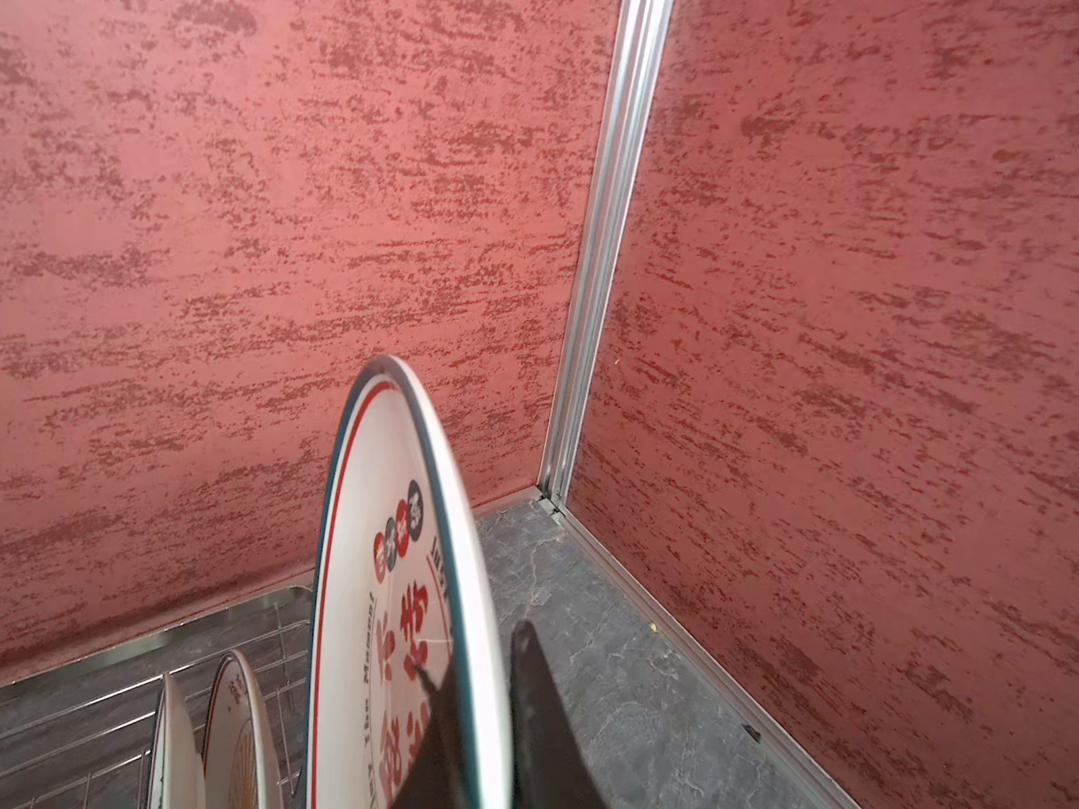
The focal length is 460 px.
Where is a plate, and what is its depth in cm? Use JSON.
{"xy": [400, 585], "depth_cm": 14.3}
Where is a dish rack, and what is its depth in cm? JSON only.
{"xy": [46, 743], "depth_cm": 34.6}
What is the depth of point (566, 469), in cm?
66.7
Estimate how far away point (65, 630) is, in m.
0.399
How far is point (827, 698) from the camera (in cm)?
41.4
